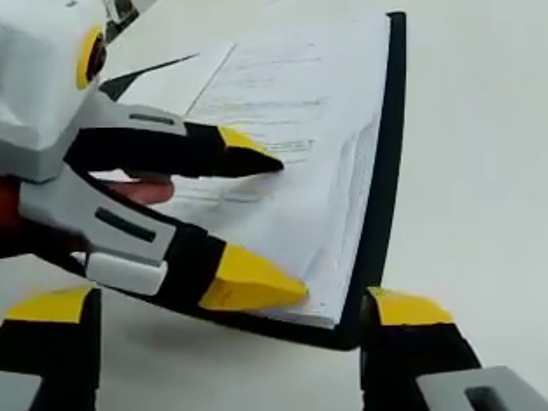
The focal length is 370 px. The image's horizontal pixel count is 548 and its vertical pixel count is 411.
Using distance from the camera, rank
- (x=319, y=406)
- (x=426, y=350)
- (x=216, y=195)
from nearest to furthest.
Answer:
(x=426, y=350)
(x=319, y=406)
(x=216, y=195)

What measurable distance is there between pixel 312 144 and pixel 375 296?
0.518ft

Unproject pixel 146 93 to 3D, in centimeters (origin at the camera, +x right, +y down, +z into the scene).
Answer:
(-16.2, -14.1, 43.6)

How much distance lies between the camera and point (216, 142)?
216mm

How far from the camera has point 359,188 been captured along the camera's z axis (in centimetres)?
21.0

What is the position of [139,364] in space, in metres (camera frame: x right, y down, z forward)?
(-0.075, 0.099, 0.197)

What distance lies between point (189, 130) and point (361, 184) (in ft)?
0.346

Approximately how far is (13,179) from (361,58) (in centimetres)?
27.4

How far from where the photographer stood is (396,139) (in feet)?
0.761

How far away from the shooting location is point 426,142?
0.221 meters

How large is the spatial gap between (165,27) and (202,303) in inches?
25.08

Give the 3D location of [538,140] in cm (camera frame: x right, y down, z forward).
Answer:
(16.4, -3.0, 18.3)

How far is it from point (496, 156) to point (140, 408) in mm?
247

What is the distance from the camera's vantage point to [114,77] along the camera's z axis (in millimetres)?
552

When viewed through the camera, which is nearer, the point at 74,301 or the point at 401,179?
the point at 74,301

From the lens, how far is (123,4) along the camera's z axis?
272.4 cm

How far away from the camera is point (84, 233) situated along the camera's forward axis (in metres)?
0.131

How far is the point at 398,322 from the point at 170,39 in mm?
603

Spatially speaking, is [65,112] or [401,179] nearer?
[65,112]

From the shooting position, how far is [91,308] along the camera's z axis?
9.4 centimetres

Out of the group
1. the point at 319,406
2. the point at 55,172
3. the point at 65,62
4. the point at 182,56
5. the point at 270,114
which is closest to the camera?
the point at 65,62

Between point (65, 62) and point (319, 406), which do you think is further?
point (319, 406)

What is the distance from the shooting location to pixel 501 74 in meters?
0.226
